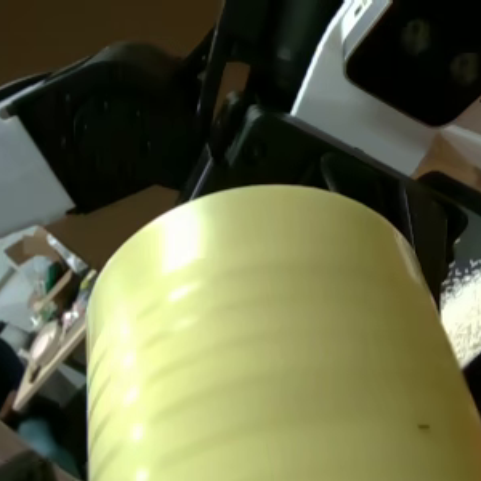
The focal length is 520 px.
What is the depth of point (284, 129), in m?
0.15
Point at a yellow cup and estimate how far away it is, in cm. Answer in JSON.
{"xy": [291, 456], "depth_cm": 6.6}
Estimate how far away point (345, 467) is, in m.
0.07
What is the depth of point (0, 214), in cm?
25.6
